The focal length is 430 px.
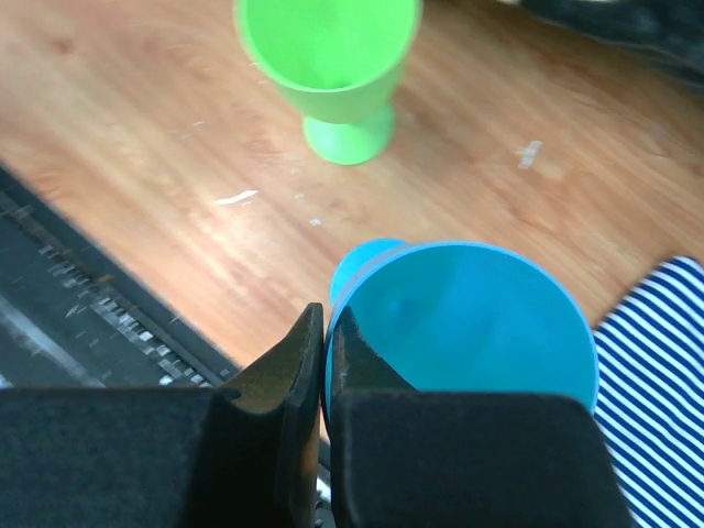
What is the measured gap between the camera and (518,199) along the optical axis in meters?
0.354

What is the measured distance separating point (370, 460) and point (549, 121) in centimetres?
38.5

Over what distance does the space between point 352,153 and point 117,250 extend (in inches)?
8.77

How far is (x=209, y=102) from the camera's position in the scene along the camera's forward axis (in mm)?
369

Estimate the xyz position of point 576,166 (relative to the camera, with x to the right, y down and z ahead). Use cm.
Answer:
(18.9, -7.8, 35.2)

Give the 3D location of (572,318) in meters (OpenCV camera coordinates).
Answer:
(0.069, 0.018, 0.131)

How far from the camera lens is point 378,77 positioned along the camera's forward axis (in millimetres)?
199

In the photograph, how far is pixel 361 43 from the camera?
26.1 centimetres

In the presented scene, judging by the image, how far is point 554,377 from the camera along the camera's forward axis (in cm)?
13.7

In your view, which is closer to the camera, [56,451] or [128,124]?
[56,451]

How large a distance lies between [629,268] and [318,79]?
0.951 ft

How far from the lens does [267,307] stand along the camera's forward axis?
1.202 feet

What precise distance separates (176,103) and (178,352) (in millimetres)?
217

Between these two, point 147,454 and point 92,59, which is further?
point 92,59

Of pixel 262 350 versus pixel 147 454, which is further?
pixel 262 350

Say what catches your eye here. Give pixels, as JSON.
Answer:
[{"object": "blue wine glass", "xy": [473, 319]}]

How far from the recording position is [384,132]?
35.8 centimetres

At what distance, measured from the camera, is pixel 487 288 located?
15.5cm
